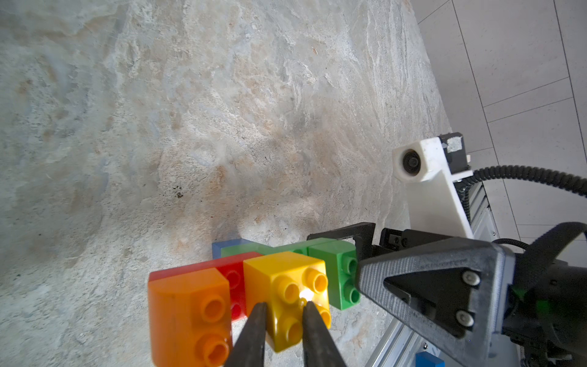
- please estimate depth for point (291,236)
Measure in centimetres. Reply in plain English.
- In this image, the depth of point (291,236) is roughly 25.0cm.
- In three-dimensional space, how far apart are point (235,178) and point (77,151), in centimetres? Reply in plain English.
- Taking depth into account, point (235,178) and point (77,151) are 12.5cm apart.
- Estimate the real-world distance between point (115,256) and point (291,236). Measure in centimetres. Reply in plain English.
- The estimated distance from point (291,236) to point (115,256) is 16.7cm.
